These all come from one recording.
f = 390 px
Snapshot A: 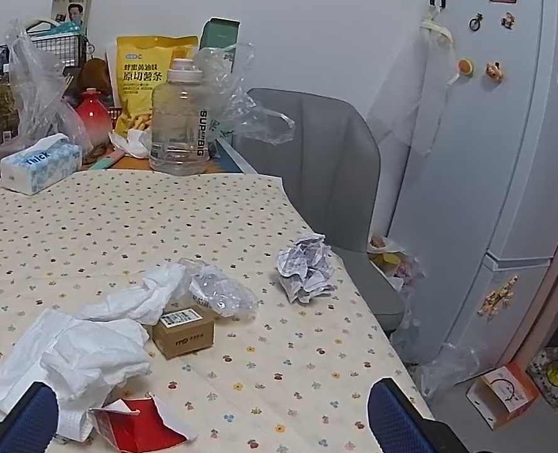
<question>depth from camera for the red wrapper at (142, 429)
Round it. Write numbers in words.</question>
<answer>twenty-two centimetres</answer>
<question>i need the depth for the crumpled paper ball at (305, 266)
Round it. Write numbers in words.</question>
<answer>forty-one centimetres</answer>
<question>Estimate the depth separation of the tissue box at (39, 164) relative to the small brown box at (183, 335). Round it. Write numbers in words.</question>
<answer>twenty-five centimetres</answer>
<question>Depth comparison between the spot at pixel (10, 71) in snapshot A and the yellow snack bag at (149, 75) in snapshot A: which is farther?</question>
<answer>the yellow snack bag at (149, 75) in snapshot A</answer>
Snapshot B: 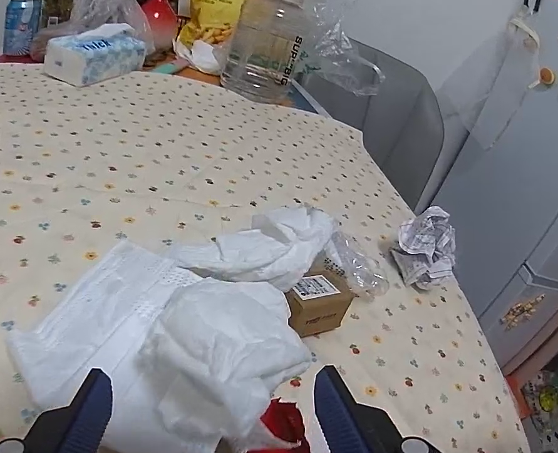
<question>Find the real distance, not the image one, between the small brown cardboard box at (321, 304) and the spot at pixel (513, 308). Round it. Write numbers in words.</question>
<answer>one hundred thirteen centimetres</answer>
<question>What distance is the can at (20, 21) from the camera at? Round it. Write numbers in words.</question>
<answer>forty-nine centimetres</answer>
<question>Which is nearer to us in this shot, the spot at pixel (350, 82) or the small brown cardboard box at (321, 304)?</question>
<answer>the small brown cardboard box at (321, 304)</answer>
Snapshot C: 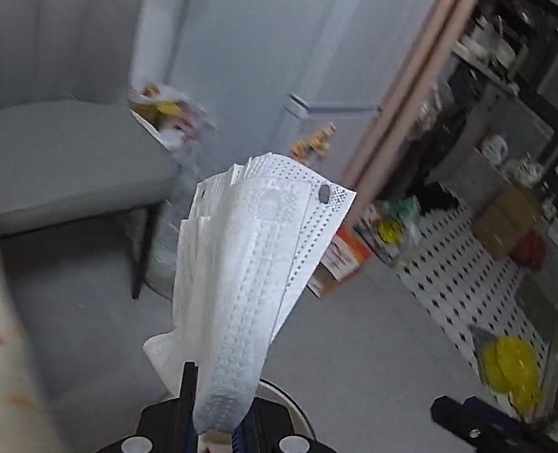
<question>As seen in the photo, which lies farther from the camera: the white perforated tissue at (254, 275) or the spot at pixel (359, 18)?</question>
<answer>the spot at pixel (359, 18)</answer>
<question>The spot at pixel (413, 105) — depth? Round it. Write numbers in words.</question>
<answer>one hundred eighteen centimetres</answer>
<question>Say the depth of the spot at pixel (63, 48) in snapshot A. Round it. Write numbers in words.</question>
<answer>eighty-one centimetres</answer>
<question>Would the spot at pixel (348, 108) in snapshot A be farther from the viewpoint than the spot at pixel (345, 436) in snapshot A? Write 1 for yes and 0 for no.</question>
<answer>1</answer>
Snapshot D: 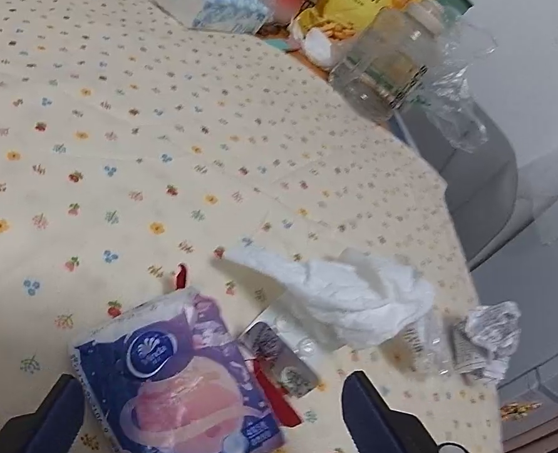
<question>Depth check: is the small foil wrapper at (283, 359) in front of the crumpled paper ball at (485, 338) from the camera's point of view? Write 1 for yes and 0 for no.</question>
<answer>1</answer>
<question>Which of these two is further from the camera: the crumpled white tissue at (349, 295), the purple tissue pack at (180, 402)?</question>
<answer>the crumpled white tissue</answer>
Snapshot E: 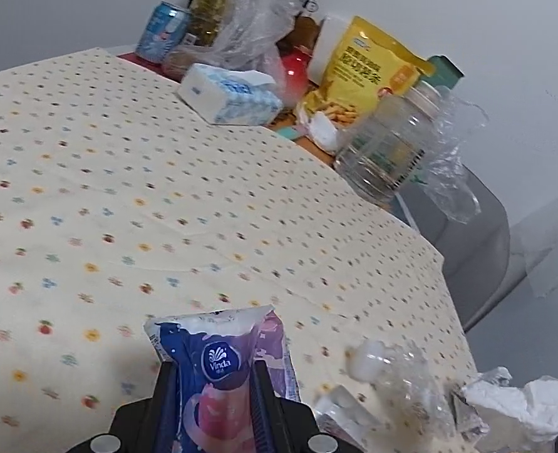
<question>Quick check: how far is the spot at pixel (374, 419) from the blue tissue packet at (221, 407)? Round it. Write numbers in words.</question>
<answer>nineteen centimetres</answer>
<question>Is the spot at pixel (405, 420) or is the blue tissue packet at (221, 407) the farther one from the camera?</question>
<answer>the spot at pixel (405, 420)</answer>
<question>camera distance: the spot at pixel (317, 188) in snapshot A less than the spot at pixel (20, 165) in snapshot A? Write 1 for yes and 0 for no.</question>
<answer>0</answer>
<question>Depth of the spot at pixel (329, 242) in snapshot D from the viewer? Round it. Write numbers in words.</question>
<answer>twenty-eight centimetres</answer>
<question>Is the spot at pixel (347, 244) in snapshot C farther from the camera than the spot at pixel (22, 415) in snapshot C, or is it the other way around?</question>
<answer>the spot at pixel (347, 244) in snapshot C</answer>
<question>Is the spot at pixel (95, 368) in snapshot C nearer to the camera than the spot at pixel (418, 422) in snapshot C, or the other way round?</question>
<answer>the spot at pixel (95, 368) in snapshot C</answer>
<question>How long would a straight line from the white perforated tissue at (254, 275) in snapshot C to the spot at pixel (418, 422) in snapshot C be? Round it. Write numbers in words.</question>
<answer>one hundred twenty-eight centimetres</answer>
